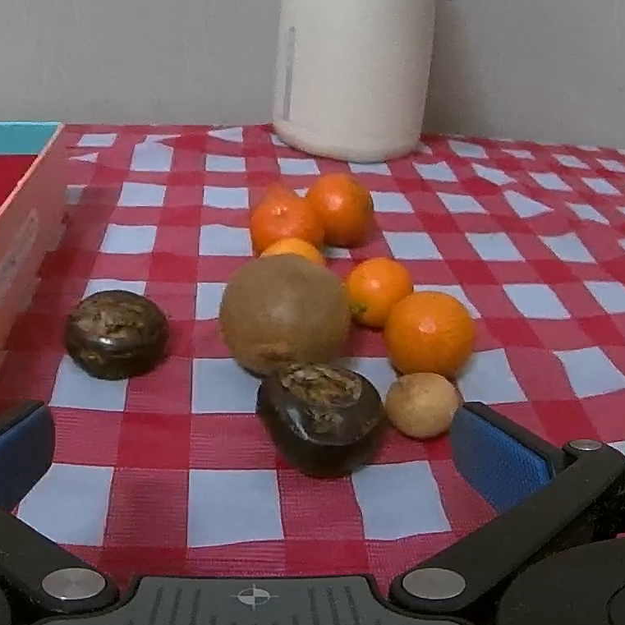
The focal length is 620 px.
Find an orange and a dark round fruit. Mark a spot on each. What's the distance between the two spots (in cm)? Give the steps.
Orange: at (429, 327), depth: about 23.4 cm
Dark round fruit: at (115, 334), depth: about 23.4 cm
Offset across the image: about 12.3 cm
Depth offset = 23.4 - 23.4 = 0.0 cm
Distance = sqrt(offset across the image^2 + depth offset^2) = sqrt(12.3^2 + 0.0^2) = 12.3 cm
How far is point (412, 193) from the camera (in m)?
0.430
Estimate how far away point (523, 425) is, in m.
0.224
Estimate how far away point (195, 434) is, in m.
0.216
